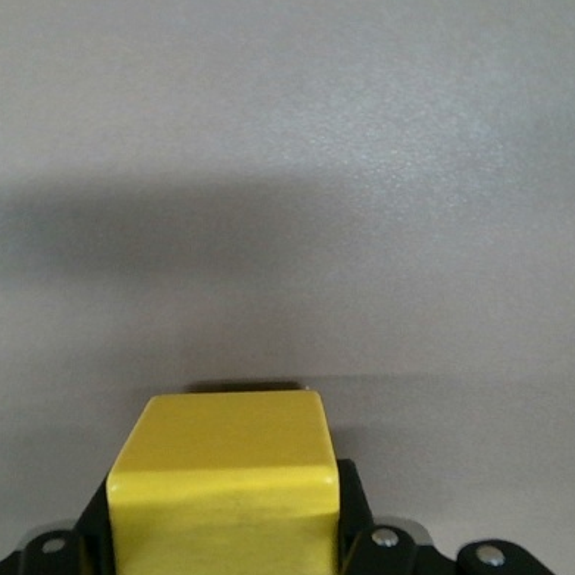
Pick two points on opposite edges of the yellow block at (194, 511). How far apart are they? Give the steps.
True span ≈ 4.9 cm
Endpoints: (111, 511), (337, 511)
Span in the image = 337 - 111 = 226 px
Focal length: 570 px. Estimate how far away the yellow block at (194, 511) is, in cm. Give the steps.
Distance = focal length * true span / span in the image = 570 * 4.9 / 226 = 12.4 cm
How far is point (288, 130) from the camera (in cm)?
16.4
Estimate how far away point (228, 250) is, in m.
0.169
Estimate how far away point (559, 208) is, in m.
0.167
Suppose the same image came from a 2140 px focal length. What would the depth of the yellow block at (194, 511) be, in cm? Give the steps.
Distance = focal length * true span / span in the image = 2140 * 4.9 / 226 = 46.4 cm
